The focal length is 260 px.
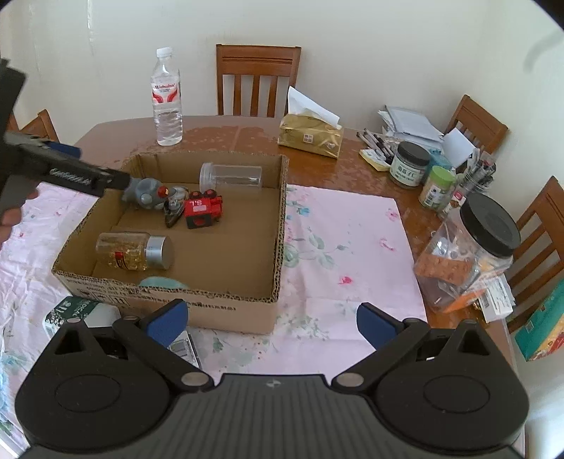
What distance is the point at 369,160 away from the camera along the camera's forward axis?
51.8 cm

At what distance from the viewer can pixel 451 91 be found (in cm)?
99.7

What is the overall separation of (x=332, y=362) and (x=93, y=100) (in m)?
1.69

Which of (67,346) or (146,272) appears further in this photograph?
(146,272)

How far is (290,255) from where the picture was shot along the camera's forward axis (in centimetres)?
34.5

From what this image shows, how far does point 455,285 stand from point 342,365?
0.17m

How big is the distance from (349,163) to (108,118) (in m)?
1.44

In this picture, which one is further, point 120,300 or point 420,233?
point 420,233

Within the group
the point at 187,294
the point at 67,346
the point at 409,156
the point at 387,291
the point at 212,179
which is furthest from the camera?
the point at 409,156

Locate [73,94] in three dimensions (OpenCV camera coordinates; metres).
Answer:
(-1.202, -0.891, 1.043)

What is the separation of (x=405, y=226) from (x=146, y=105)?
54.65 inches

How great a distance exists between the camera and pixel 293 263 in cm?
33.7

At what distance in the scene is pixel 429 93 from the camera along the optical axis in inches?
40.89

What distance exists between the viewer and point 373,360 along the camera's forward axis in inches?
2.49

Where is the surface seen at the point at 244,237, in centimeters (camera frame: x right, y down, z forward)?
(-3.7, -0.7, 33.9)

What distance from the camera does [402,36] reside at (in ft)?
2.75

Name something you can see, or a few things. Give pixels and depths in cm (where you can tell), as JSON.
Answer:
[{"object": "open cardboard box", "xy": [278, 225]}, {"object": "clear lidded jar", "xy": [231, 177]}, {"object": "water bottle", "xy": [166, 97]}, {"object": "large black-lidded jar", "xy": [471, 250], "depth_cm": 23.3}, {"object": "green-white packet", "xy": [75, 311], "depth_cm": 21.3}, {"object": "red toy vehicle", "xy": [204, 210], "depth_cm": 33.2}]

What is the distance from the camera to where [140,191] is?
33.0 cm
